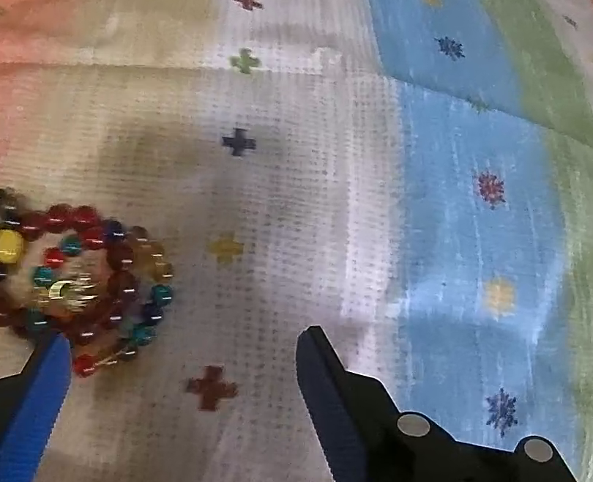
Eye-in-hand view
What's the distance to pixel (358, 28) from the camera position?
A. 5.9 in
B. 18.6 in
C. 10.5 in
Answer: C
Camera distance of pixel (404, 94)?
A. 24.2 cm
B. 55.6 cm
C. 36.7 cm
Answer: A
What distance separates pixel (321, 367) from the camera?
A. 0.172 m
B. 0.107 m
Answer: B
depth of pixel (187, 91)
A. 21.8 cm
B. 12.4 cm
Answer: A
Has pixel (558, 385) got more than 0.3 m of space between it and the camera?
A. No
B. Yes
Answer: A
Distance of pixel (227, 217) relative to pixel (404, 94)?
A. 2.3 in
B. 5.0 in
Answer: B
